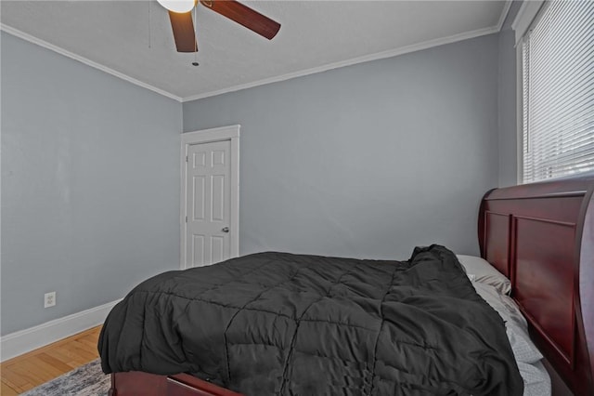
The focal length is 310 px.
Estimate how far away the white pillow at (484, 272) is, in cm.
169.2
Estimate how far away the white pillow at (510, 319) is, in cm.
119.0
